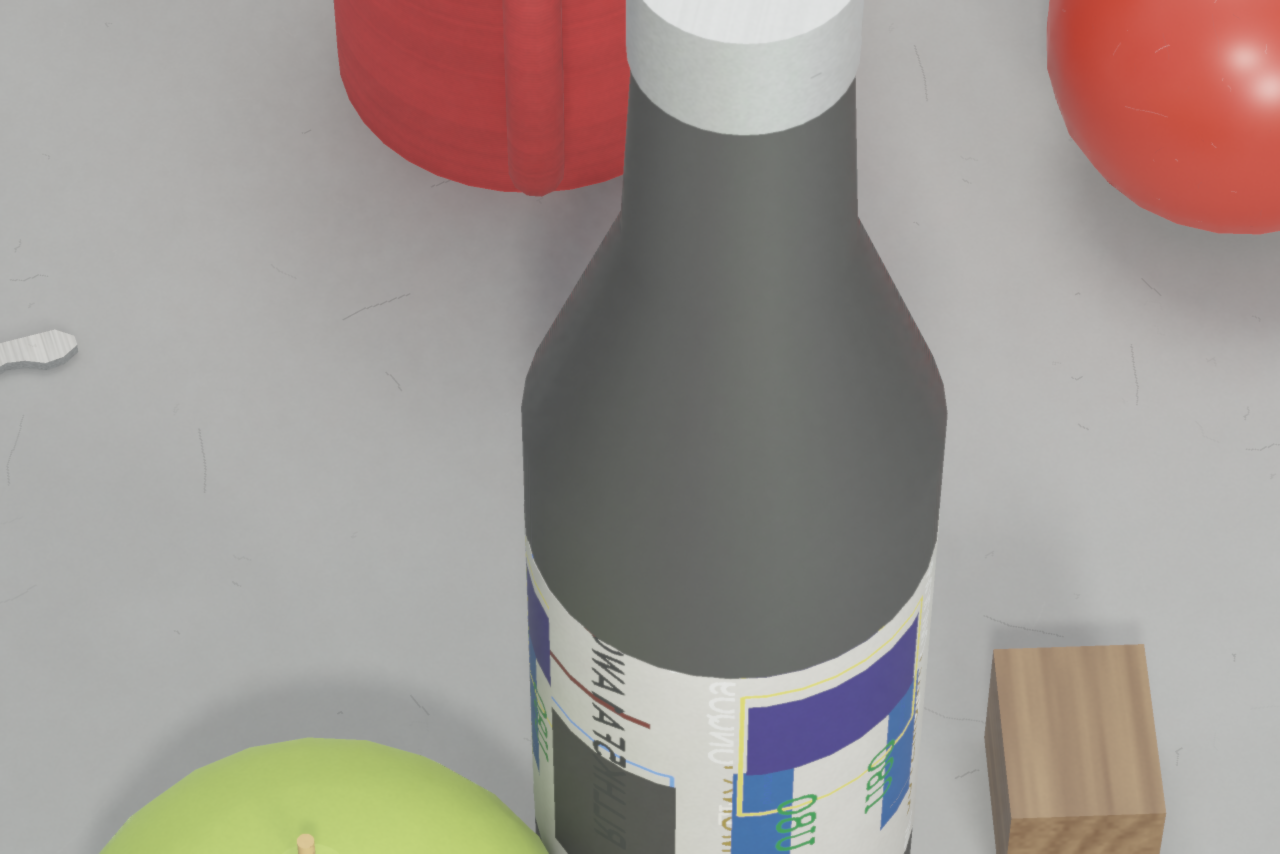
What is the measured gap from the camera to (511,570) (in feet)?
2.649

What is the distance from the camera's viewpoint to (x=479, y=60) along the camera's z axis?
83.2cm

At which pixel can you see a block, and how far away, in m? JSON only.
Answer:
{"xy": [1073, 752], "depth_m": 0.753}

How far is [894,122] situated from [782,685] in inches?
9.23

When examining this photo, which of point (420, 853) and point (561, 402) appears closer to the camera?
point (561, 402)

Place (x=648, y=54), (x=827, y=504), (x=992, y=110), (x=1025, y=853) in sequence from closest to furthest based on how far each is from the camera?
(x=648, y=54) < (x=827, y=504) < (x=1025, y=853) < (x=992, y=110)

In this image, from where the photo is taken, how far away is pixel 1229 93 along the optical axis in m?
0.807

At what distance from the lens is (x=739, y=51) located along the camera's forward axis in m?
0.573

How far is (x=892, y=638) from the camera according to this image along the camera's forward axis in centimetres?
66.4

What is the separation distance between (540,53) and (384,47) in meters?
0.073

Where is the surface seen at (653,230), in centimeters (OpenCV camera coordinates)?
(0.2, -2.6, 60.7)

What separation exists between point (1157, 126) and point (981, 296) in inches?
2.00

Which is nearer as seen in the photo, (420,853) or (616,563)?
(616,563)

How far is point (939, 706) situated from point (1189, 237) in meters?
0.115

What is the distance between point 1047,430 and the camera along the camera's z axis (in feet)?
2.710

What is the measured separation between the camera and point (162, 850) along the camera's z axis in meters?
0.688

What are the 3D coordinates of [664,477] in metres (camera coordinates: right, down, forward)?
(0.003, 0.007, 0.629)

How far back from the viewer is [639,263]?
61.5 cm
